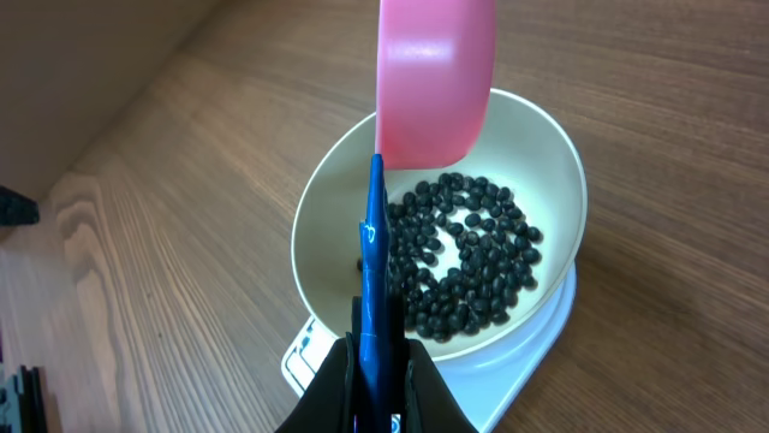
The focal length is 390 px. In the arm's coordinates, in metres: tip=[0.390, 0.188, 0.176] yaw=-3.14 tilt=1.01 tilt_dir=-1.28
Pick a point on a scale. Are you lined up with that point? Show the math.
Scale: pixel (487, 374)
Spot straight below the gripper: (496, 406)
Offset right in the picture: about -0.003 m
Offset up in the picture: about 0.018 m
Picture right, in the arm's axes = (cos(yaw), sin(yaw)) = (cos(-3.14), sin(-3.14)) = (-1.000, -0.002)
Picture up, in the arm's axes = (-sin(yaw), cos(yaw)) = (0.002, -1.000)
Move = offset right * picture right + offset up * picture up = -0.003 * (-1.000, -0.002) + 0.018 * (0.002, -1.000) = (0.003, -0.018) m
Target = tip + move = (0.390, 0.188) + (0.003, -0.018) = (0.393, 0.170) m
Length of the move = sqrt(0.003^2 + (-0.018)^2) = 0.018 m
Lined up (within 0.02 m)? 0.018 < 0.02, so yes
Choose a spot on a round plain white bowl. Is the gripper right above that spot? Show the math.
Round plain white bowl: pixel (524, 155)
Spot straight below the gripper: (496, 406)
Offset right in the picture: about 0.043 m
Offset up in the picture: about 0.136 m
Picture right, in the arm's axes = (cos(yaw), sin(yaw)) = (cos(-3.14), sin(-3.14)) = (-1.000, -0.002)
Picture up, in the arm's axes = (-sin(yaw), cos(yaw)) = (0.002, -1.000)
Move = offset right * picture right + offset up * picture up = 0.043 * (-1.000, -0.002) + 0.136 * (0.002, -1.000) = (-0.043, -0.136) m
Target = tip + move = (0.390, 0.188) + (-0.043, -0.136) = (0.347, 0.052) m
Length of the move = sqrt((-0.043)^2 + (-0.136)^2) = 0.143 m
Lined up (within 0.02 m)? 0.143 >= 0.02, so no
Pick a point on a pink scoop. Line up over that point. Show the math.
Pink scoop: pixel (436, 31)
Spot straight below the gripper: (496, 406)
Offset right in the picture: about 0.027 m (measured parallel to the ground, though from here the point appears left of the landing spot)
Offset up in the picture: about 0.084 m
Picture right, in the arm's axes = (cos(yaw), sin(yaw)) = (cos(-3.14), sin(-3.14)) = (-1.000, -0.002)
Picture up, in the arm's axes = (-sin(yaw), cos(yaw)) = (0.002, -1.000)
Move = offset right * picture right + offset up * picture up = 0.027 * (-1.000, -0.002) + 0.084 * (0.002, -1.000) = (-0.027, -0.084) m
Target = tip + move = (0.390, 0.188) + (-0.027, -0.084) = (0.363, 0.104) m
Length of the move = sqrt((-0.027)^2 + (-0.084)^2) = 0.088 m
Lined up to begin with (within 0.02 m)? 0.088 >= 0.02, so no
